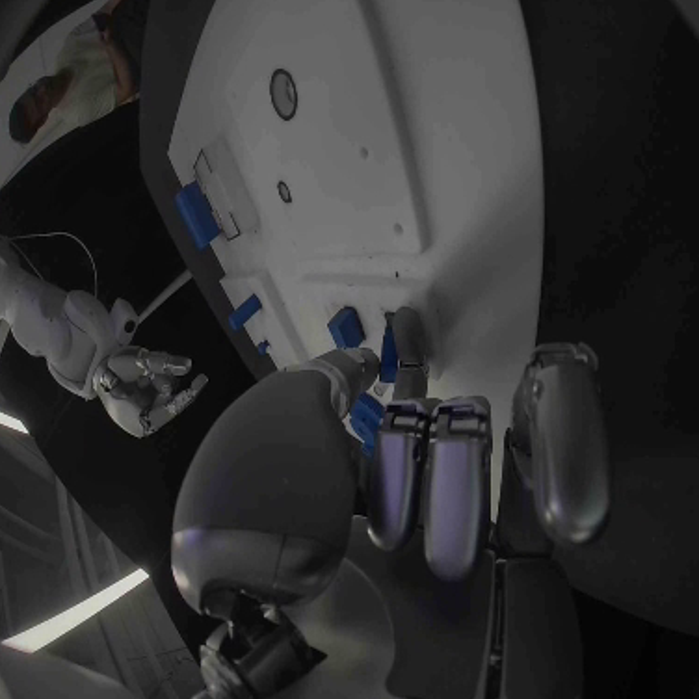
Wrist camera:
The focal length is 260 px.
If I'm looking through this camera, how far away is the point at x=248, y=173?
18.3cm.
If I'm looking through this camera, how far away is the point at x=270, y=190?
16.3cm.
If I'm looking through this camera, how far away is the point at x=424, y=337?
13.8cm.
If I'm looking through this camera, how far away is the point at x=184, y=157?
24.5cm.
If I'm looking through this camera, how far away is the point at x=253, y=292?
28.5cm.
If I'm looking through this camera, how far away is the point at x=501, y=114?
6.3cm.
